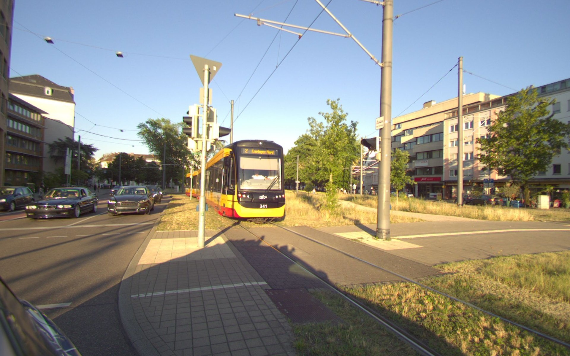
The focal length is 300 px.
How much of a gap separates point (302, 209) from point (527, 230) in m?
12.1

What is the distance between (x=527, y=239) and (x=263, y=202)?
325 inches

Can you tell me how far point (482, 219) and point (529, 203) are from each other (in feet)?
99.0

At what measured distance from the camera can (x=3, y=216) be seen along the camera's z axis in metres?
15.3

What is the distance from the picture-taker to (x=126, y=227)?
34.8ft

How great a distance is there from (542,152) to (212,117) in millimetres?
45359

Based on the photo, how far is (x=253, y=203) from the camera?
1150 centimetres

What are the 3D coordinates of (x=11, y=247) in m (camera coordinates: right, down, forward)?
(-6.49, 1.65, 7.14)

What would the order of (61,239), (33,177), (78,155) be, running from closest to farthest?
(61,239), (33,177), (78,155)

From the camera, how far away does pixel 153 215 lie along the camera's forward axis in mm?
15333

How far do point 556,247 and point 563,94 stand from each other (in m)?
50.6

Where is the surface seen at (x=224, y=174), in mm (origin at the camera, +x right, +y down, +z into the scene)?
(-2381, -98, 12623)

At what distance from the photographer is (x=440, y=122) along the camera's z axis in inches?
3012

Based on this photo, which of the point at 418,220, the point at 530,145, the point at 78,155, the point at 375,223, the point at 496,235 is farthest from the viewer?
the point at 78,155

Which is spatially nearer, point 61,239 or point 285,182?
point 61,239

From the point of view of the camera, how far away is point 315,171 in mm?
29780

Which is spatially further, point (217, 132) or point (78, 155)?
point (78, 155)

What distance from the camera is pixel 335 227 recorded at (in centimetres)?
1117

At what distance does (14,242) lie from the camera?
7.84m

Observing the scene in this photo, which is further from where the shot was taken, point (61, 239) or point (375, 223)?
point (375, 223)

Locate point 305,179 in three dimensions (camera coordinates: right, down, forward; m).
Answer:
(2.45, 0.23, 29.74)

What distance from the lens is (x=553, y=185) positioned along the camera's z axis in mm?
43233

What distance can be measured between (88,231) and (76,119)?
76763 millimetres
